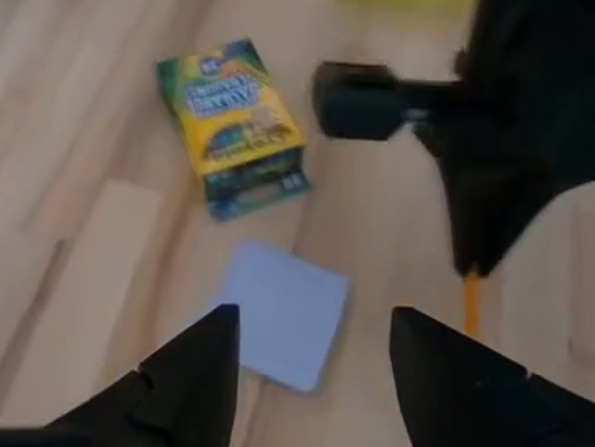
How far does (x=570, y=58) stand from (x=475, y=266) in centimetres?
11.6

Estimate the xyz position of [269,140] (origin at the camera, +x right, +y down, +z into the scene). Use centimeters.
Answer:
(-1.9, -5.5, 34.4)

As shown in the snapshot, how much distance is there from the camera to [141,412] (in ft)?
0.202

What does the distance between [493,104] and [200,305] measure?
0.660 feet

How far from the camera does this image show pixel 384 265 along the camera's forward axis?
0.346 meters

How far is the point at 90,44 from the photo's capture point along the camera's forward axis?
397 millimetres

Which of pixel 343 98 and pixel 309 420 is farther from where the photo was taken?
pixel 309 420

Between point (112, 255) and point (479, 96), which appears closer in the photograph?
point (479, 96)

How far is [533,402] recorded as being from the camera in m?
0.066

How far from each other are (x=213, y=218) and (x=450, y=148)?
6.88 inches

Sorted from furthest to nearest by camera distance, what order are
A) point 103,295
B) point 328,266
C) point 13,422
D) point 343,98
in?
point 328,266 → point 103,295 → point 13,422 → point 343,98

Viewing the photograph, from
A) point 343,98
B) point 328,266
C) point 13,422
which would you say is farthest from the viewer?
point 328,266

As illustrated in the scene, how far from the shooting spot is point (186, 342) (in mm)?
85

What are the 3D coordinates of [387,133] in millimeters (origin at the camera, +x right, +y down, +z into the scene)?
(36, -36, 214)

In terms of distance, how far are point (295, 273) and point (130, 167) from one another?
0.446 ft

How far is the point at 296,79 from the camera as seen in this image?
1.324 ft

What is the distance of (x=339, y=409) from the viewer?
0.994ft

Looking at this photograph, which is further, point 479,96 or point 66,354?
point 66,354

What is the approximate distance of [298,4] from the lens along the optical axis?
438mm

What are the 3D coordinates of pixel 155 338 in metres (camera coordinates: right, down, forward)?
(-0.086, 0.070, 0.308)

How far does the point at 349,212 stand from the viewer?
1.181ft

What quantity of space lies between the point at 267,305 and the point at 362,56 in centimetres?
22.0

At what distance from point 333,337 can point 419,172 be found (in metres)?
0.139
